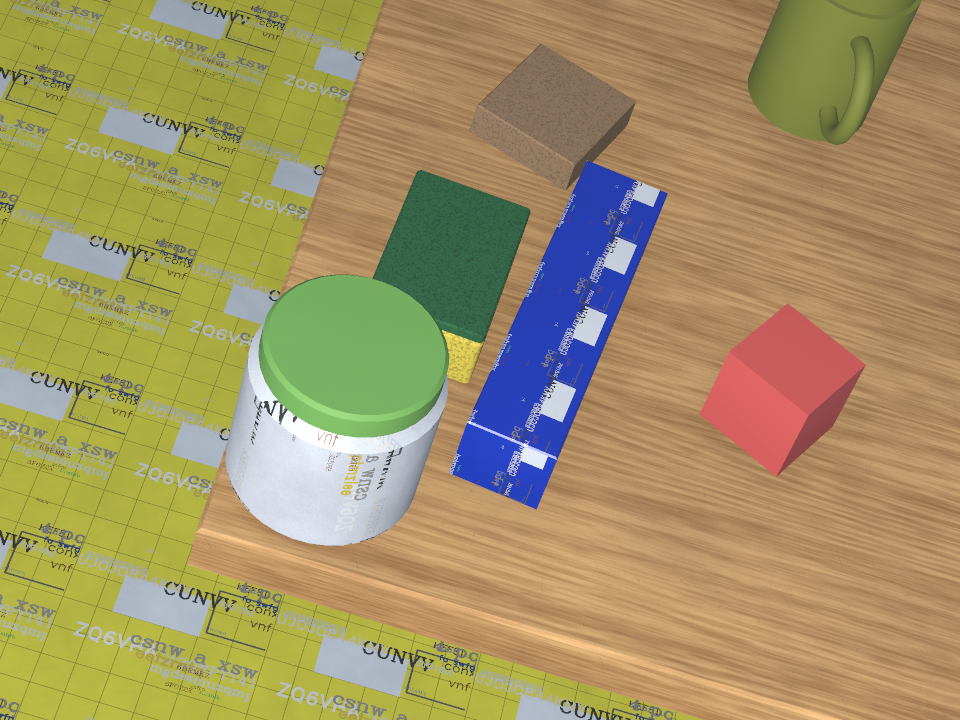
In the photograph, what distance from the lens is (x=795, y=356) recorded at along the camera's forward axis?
117.6 cm

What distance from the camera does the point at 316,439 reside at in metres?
1.046

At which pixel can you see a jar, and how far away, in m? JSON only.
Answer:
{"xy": [337, 410], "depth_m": 1.034}

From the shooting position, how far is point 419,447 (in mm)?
1069

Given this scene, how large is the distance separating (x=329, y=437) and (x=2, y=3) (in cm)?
165.4

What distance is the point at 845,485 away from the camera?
1196mm

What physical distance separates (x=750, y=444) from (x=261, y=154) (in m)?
1.411

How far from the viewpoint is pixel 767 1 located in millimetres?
1415

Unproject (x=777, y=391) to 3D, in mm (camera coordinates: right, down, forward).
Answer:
(140, 15, 1159)

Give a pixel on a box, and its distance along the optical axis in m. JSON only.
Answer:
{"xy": [552, 116], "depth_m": 1.285}

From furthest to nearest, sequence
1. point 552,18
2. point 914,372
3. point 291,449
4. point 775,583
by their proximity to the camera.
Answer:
1. point 552,18
2. point 914,372
3. point 775,583
4. point 291,449

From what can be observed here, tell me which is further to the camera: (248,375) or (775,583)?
(775,583)

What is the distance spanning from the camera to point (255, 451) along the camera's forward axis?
107.4cm

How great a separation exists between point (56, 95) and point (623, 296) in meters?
1.445

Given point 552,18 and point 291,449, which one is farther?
point 552,18

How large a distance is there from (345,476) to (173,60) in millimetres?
1596

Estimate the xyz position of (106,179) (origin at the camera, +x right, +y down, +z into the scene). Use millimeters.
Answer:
(-373, -180, 2464)

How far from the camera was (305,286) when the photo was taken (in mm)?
1074

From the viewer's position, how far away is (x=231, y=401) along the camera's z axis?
2321mm
